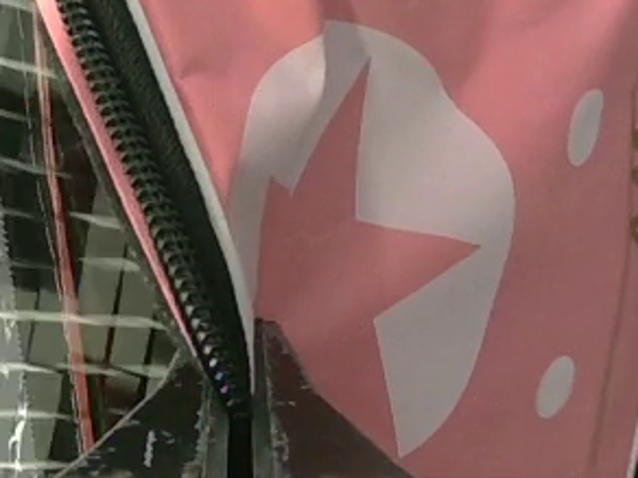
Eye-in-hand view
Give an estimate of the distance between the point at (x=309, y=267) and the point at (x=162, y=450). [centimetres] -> The point at (x=162, y=450) lies at a distance from the point at (x=309, y=267) of about 6.1 cm.
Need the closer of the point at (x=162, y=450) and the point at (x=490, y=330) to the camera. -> In the depth comparison of the point at (x=162, y=450) and the point at (x=490, y=330), the closer one is the point at (x=162, y=450).
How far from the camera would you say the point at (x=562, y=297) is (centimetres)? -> The range from the camera to the point at (x=562, y=297) is 19.6 cm.
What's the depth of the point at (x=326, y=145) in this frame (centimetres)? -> The point at (x=326, y=145) is at a depth of 14.7 cm.
